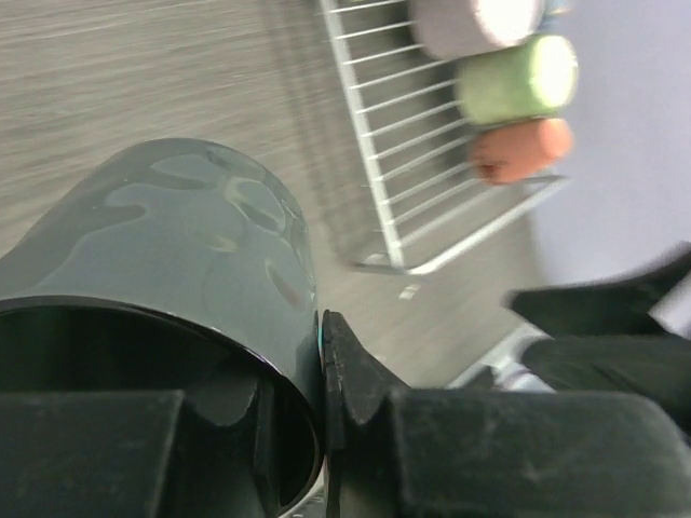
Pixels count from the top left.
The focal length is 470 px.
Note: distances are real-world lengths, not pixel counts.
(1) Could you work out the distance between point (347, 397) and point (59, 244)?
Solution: 6.5 centimeters
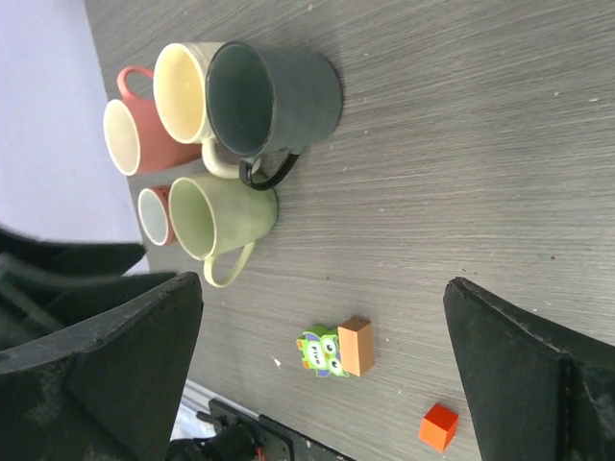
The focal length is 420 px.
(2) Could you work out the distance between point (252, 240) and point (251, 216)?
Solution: 3.8 centimeters
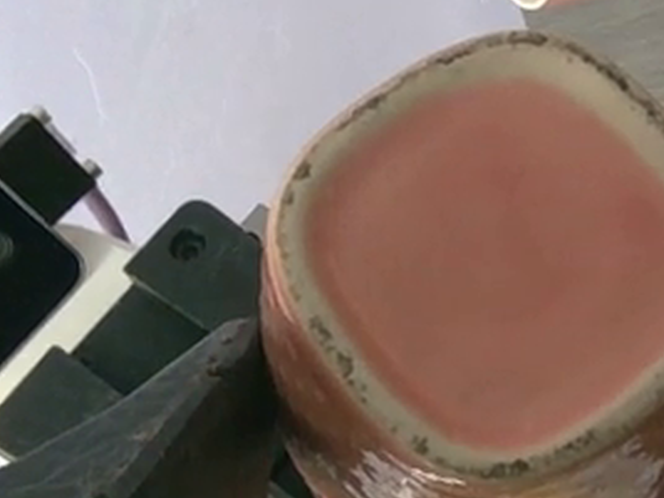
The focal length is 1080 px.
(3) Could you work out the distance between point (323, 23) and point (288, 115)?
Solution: 7.4 centimeters
